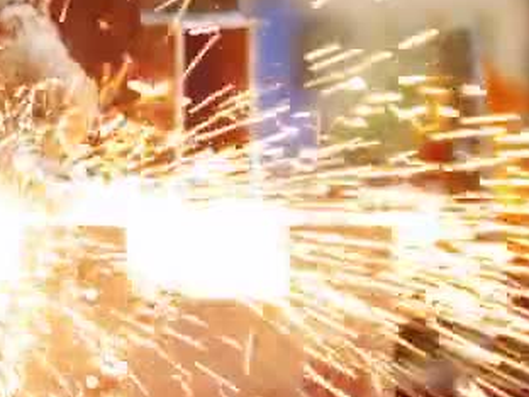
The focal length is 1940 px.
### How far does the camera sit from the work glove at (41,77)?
Close to 251 cm.

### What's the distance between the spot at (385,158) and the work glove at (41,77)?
I'd say 62 cm.

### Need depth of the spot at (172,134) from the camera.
282 cm, roughly.

